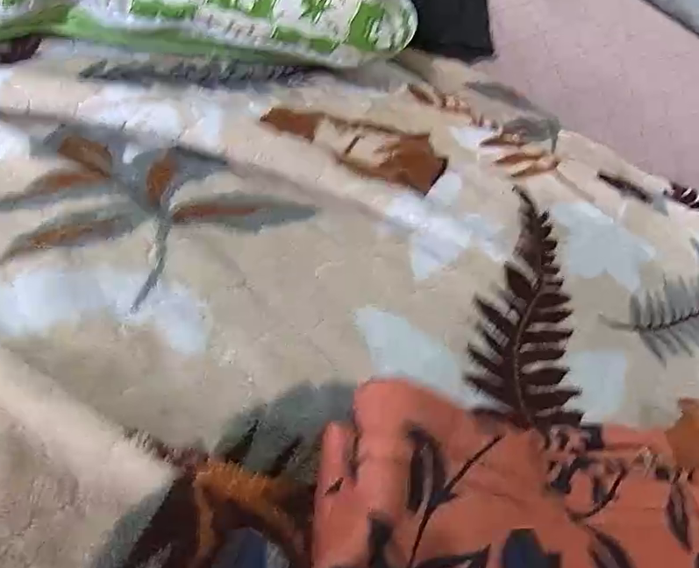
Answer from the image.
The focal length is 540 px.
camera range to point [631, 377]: 266 millimetres.
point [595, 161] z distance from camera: 489 millimetres.
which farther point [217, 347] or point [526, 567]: Point [217, 347].
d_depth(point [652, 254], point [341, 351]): 172 millimetres.
